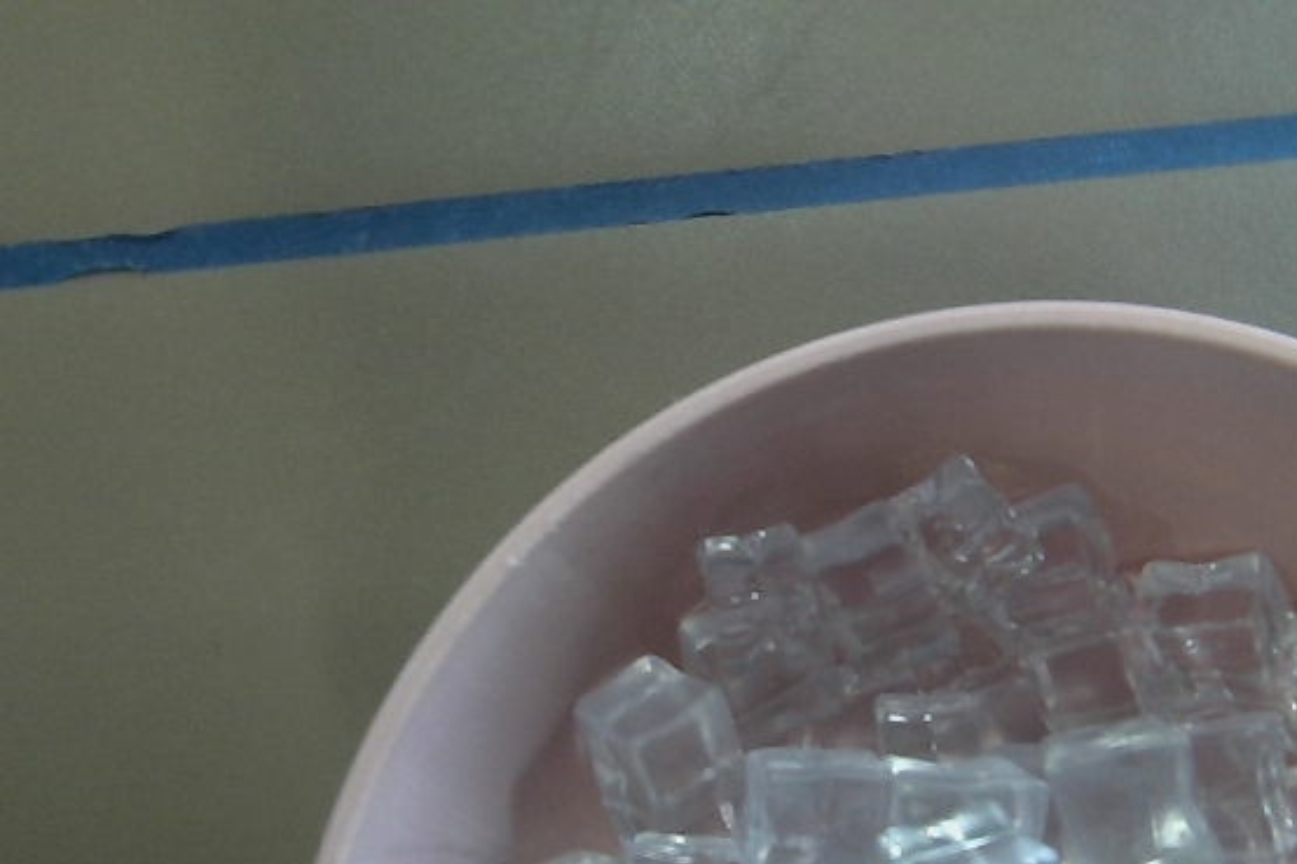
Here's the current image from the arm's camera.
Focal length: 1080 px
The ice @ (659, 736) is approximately 2.6 cm in width.
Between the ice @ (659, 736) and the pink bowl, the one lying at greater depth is the ice.
